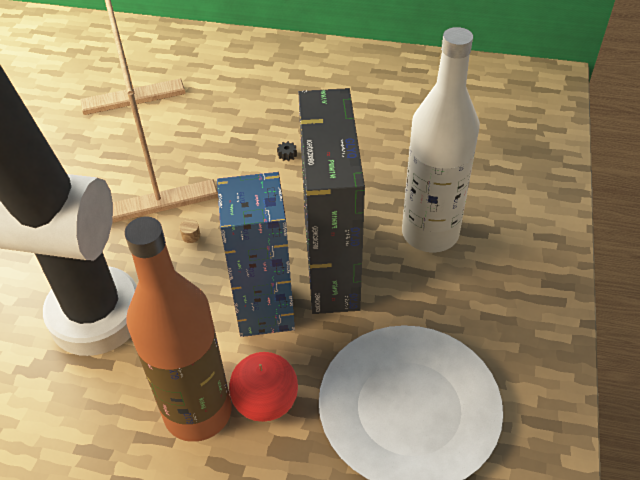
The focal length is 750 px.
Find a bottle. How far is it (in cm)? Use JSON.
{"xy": [441, 152], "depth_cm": 83.6}
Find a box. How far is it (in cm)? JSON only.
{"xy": [257, 252], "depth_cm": 77.5}
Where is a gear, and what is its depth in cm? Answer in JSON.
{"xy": [287, 151], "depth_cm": 107.7}
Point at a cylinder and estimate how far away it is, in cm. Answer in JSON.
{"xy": [190, 231], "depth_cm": 97.2}
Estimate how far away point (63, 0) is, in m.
1.350
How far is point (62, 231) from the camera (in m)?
0.726
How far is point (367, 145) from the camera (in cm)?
110.2
